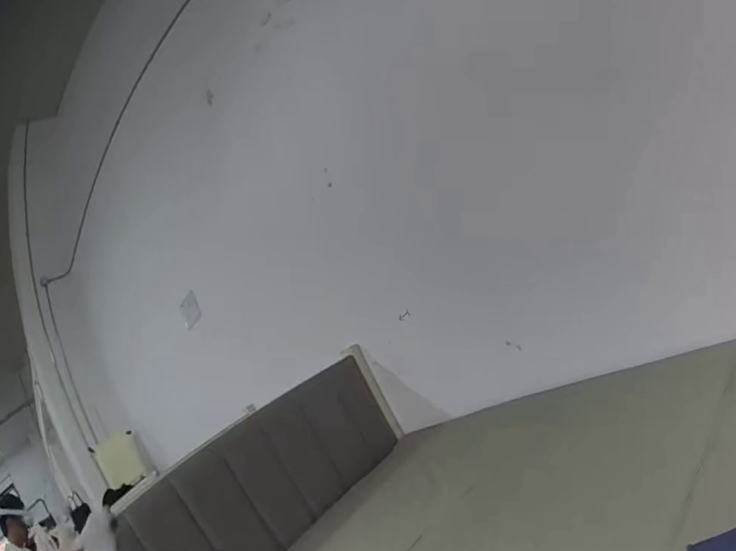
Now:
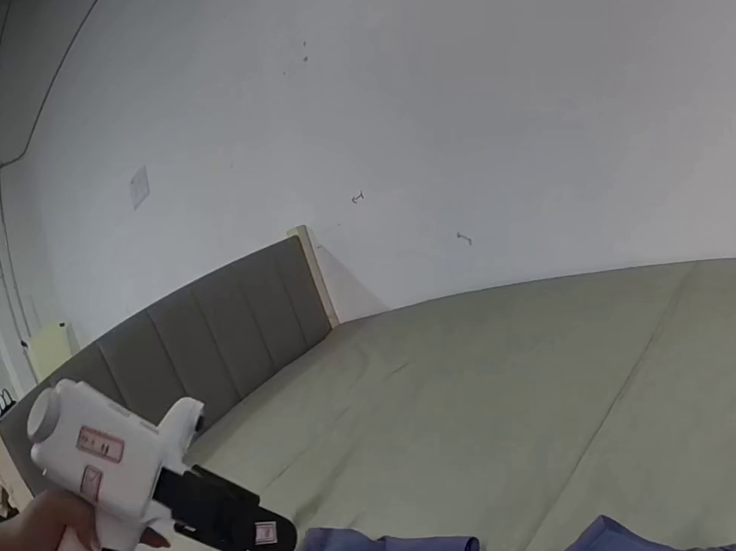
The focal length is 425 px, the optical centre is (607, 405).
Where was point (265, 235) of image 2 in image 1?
[319, 358]
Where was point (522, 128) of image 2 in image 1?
[552, 231]
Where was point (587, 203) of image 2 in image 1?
[627, 296]
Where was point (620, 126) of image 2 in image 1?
[646, 214]
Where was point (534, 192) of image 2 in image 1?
[574, 292]
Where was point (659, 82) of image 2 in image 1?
[675, 163]
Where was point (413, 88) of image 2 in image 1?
[440, 203]
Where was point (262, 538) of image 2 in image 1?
moved
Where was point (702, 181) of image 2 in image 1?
out of view
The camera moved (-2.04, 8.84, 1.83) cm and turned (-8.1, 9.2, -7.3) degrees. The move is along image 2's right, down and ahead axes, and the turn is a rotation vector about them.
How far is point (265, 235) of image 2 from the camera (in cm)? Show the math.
Match in image 1: (319, 358)
Lens distortion: too large to triangulate
Depth ≈ 116.0 cm
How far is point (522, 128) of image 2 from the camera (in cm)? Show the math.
Match in image 1: (552, 231)
Lens distortion: too large to triangulate
Depth ≈ 97.8 cm
